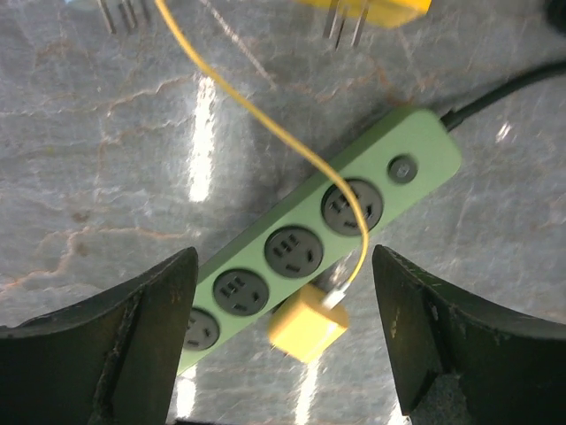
**If this shot were printed on clear film and looked at from the back, would the yellow plug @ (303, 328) appear on the left or right of the green power strip?**
right

**Wedging a spacer between the green power strip and the yellow plug, should it be placed just right or left of the yellow plug in the image?**
right

